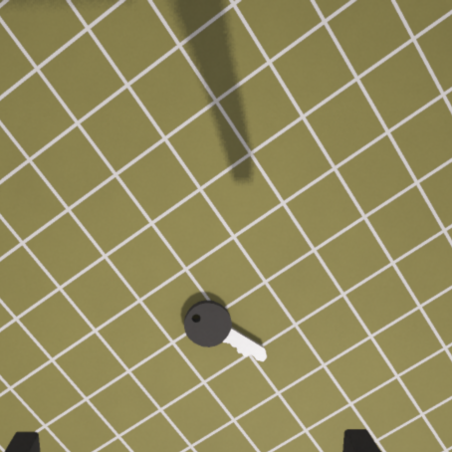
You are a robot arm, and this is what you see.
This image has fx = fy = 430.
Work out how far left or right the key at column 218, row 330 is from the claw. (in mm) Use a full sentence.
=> The left-right offset of the key at column 218, row 330 with respect to the end effector is 13mm to the right.
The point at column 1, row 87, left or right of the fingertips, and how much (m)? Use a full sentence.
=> The left/right gap between the gripper fingers and the point at column 1, row 87 measures 0.075m to the left.
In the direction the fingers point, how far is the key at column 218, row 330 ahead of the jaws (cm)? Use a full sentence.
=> The key at column 218, row 330 lies ahead of the gripper tips, along the gripper axis, by 6.4cm.
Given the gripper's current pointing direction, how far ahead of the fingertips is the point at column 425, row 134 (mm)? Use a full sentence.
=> To be level with the point at column 425, row 134, the gripper must still advance 67mm.
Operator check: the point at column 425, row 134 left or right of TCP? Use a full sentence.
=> With the gripper as reference, the point at column 425, row 134 sits to the right.
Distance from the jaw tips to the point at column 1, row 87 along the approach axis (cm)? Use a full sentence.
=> To be level with the point at column 1, row 87, the gripper must still advance 6.4cm.
